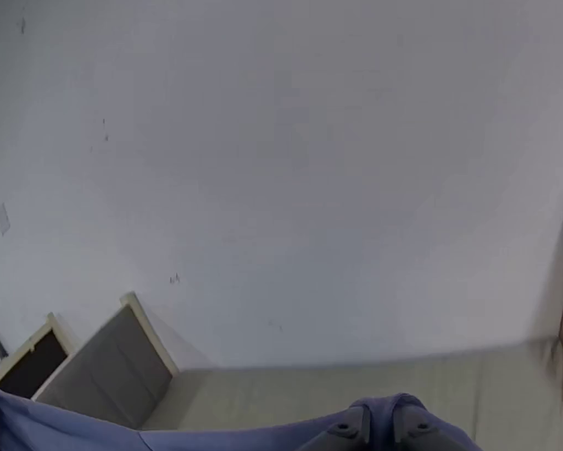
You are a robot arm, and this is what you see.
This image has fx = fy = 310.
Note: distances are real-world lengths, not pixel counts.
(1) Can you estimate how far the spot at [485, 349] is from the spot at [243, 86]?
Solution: Approx. 1025mm
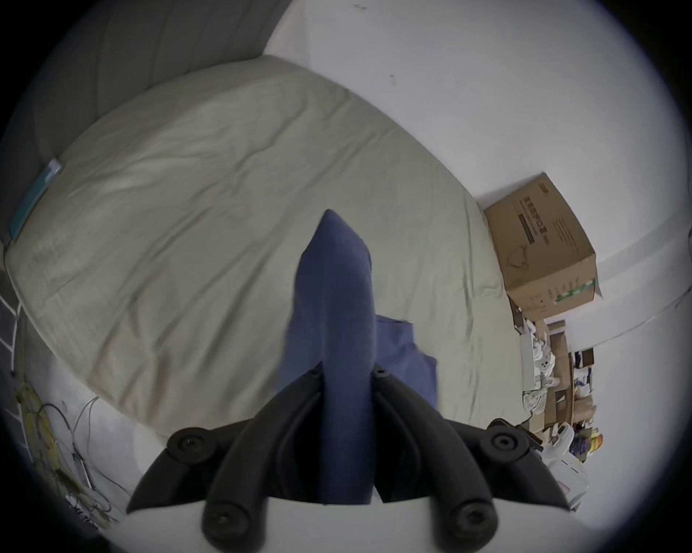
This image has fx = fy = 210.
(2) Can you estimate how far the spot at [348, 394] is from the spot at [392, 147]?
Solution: Approx. 745mm
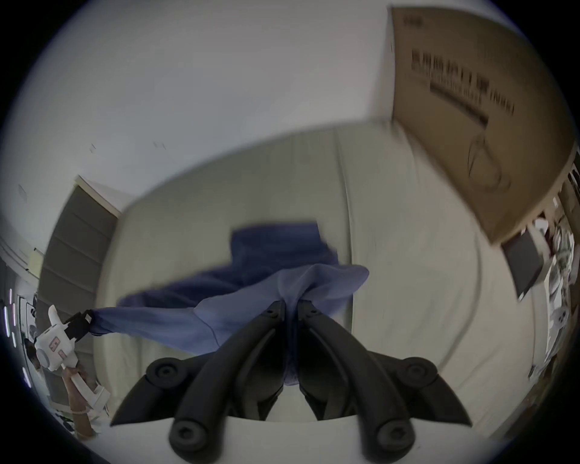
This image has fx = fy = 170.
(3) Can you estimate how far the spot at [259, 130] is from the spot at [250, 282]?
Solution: Approx. 524mm
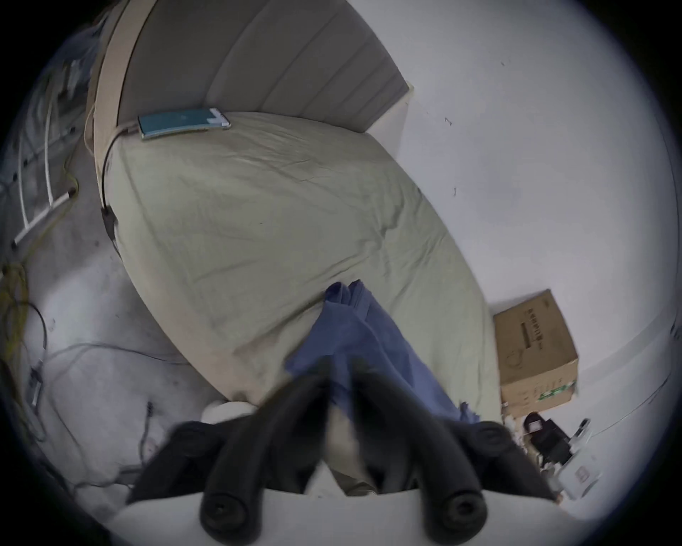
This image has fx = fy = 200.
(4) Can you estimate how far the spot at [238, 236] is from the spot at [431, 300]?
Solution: Approx. 432mm
